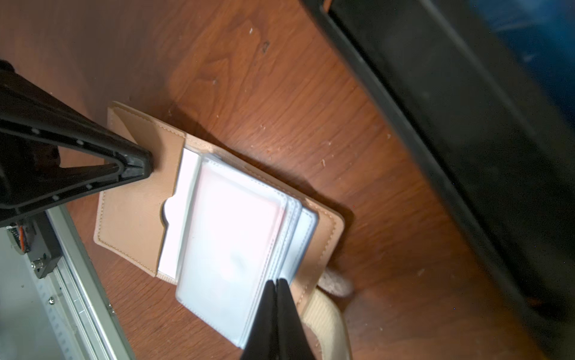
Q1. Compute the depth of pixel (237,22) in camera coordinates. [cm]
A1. 10.8 cm.

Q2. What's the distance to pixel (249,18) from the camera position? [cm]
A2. 10.5 cm.

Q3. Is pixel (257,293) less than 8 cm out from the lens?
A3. No.

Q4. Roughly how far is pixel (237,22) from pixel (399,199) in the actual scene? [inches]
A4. 4.5 in.

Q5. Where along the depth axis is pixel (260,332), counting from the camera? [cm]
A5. 6.4 cm.

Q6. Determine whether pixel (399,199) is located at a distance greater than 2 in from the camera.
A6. Yes.

